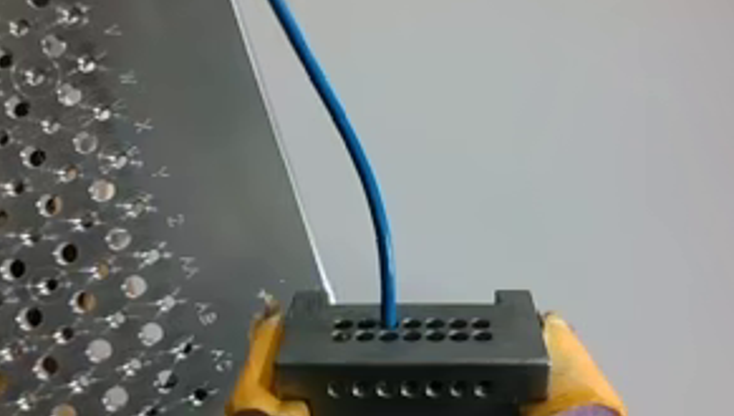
Prompt: How far off is pixel (x=1, y=56) from whoever took this picture (cm)?
Response: Pixel (x=1, y=56) is at a depth of 30.5 cm.

Prompt: Depth of pixel (x=170, y=200) from the viewer (cm)?
Response: The scene depth at pixel (x=170, y=200) is 31.1 cm.

Prompt: I'd like the distance from the camera to pixel (x=717, y=271). (Unit: cm)
Response: Pixel (x=717, y=271) appears at a camera distance of 36.1 cm.

Prompt: what is distance of pixel (x=419, y=129) to the camera
(Unit: cm)
Response: The distance between the lens and pixel (x=419, y=129) is 33.7 cm.

Prompt: pixel (x=399, y=233) further than 20 cm from cam
True or false?
Response: true

Prompt: At what distance from the camera does pixel (x=205, y=195) appear (cm)?
Response: The scene depth at pixel (x=205, y=195) is 31.3 cm.

Prompt: What's the spatial distance between pixel (x=717, y=271) and pixel (x=1, y=56) (cm)?
Response: distance from pixel (x=717, y=271) to pixel (x=1, y=56) is roughly 32.9 cm

